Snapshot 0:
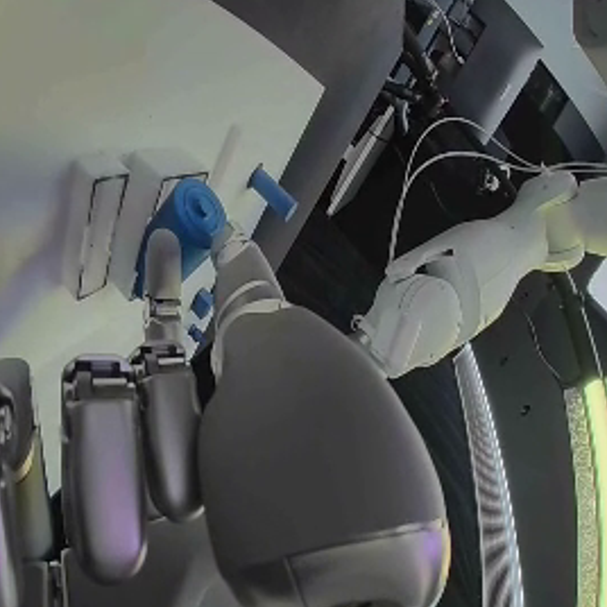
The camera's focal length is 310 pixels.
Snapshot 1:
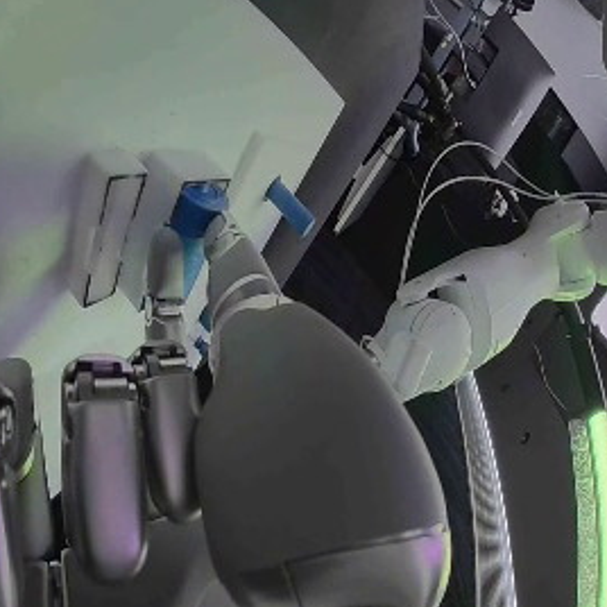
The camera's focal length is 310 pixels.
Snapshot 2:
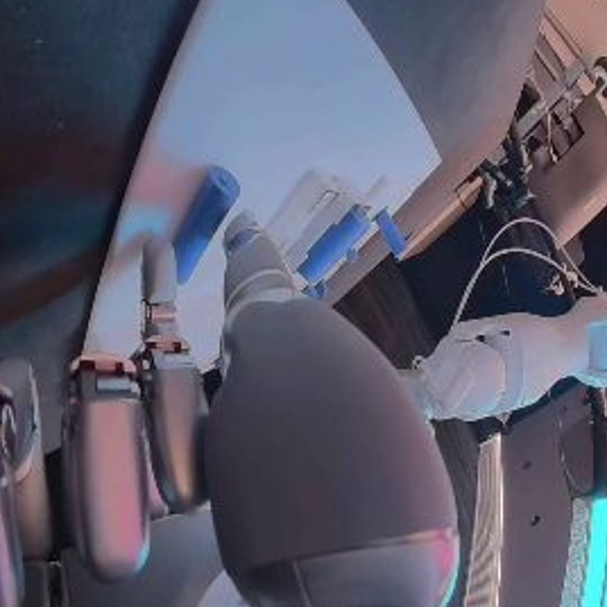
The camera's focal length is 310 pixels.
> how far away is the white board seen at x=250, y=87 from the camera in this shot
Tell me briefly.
It's 9.9 cm away.
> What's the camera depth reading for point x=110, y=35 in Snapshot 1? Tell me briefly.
It's roughly 6.6 cm from the lens.
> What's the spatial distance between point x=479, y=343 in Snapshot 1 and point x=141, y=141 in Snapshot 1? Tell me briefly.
Estimated: 38.9 cm.
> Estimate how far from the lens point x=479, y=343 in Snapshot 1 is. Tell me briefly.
Around 35.8 cm.
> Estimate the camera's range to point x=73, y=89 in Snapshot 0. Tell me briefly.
It's about 7.4 cm away.
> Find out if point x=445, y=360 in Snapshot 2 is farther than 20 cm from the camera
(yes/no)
Yes.
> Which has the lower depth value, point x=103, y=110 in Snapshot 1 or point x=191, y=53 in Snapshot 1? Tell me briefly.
Point x=103, y=110 in Snapshot 1 is closer to the camera.
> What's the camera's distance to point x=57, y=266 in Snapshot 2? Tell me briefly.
9.3 cm, roughly.
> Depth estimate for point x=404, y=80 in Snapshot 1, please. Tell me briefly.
It's 53.6 cm away.
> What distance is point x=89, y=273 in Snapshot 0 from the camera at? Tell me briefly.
11.6 cm or so.
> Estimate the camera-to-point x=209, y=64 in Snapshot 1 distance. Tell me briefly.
About 11.3 cm.
